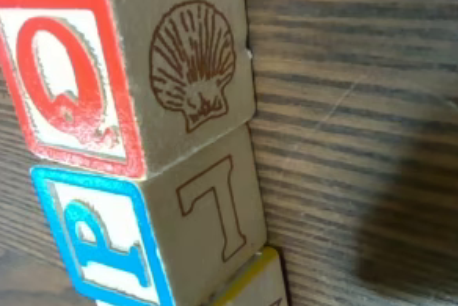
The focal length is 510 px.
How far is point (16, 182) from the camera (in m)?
0.160
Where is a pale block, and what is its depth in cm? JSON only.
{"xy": [156, 236], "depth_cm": 8.4}
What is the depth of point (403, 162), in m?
0.089
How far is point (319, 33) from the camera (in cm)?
8.6
